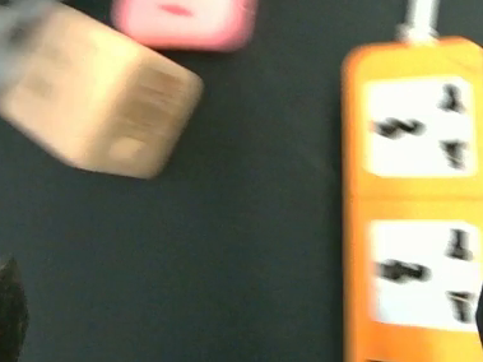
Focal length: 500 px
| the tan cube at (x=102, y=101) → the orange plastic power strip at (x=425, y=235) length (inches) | 5.1 |
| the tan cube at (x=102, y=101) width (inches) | 3.1 |
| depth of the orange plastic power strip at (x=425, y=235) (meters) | 0.168 |
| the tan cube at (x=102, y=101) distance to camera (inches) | 7.8 |
